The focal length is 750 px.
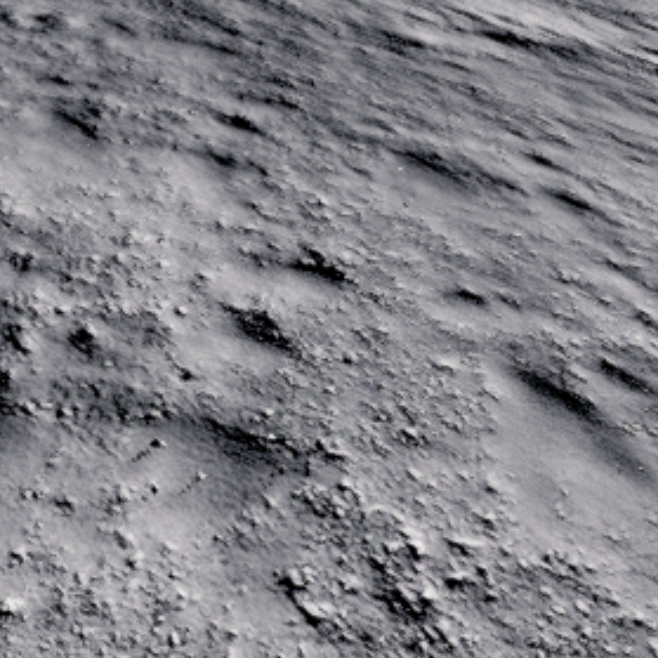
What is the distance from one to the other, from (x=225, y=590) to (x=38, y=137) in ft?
18.1

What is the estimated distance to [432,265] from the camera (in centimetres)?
713

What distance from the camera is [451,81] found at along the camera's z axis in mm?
12296

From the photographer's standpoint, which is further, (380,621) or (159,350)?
(159,350)

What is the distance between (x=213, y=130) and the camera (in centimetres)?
877

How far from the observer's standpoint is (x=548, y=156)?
400 inches

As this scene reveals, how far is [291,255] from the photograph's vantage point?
680 centimetres

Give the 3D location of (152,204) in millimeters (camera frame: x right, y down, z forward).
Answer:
(-1653, -1213, 7103)

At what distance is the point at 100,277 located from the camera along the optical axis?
603 cm

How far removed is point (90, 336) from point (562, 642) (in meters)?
3.51

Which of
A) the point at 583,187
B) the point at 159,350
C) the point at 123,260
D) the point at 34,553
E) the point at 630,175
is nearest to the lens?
the point at 34,553

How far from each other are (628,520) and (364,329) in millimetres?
2312

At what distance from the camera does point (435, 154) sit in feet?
30.8

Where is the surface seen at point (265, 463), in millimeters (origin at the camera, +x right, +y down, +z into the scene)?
(-373, 772, 4841)

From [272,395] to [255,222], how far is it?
237cm

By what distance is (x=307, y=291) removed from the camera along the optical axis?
21.0 feet

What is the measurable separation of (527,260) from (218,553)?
4.54m

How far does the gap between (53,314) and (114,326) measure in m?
0.44

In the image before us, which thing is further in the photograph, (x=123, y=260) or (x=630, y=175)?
(x=630, y=175)

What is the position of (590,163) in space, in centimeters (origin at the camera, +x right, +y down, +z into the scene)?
(373, -236, 1028)

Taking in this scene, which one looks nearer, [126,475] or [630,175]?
[126,475]

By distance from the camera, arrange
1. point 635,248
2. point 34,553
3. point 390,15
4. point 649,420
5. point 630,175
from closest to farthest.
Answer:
point 34,553 < point 649,420 < point 635,248 < point 630,175 < point 390,15

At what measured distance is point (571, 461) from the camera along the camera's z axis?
5.34 m
